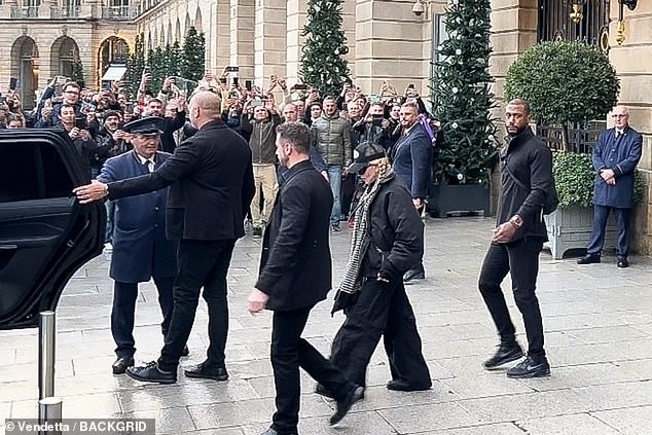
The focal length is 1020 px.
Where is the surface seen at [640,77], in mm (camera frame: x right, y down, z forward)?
(3780, -1683, 12227)

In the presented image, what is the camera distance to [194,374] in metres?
6.98

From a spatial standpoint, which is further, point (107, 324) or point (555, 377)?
point (107, 324)

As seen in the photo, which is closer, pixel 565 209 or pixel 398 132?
pixel 565 209

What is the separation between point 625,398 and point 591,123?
746 centimetres

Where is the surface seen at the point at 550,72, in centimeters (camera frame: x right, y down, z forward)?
(262, -169, 1186)

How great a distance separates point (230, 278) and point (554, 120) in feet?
14.1

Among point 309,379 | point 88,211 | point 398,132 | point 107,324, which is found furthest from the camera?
point 398,132

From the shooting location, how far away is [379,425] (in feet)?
19.7

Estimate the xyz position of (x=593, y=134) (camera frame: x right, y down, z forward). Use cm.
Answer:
(348, -108, 1319)

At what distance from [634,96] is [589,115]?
2.76 ft

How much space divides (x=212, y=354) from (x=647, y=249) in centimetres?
687

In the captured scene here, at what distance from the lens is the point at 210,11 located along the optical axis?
130 ft

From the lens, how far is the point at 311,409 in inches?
248

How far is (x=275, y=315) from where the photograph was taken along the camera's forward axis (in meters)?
5.70

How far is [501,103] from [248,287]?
766 cm

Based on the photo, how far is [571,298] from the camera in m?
9.70

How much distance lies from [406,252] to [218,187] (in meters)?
1.40

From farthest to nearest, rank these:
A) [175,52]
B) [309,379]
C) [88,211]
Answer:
1. [175,52]
2. [309,379]
3. [88,211]

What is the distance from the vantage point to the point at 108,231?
12156 mm

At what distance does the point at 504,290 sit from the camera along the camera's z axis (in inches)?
400

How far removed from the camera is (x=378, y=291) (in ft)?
20.7

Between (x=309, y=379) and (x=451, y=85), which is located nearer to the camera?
(x=309, y=379)
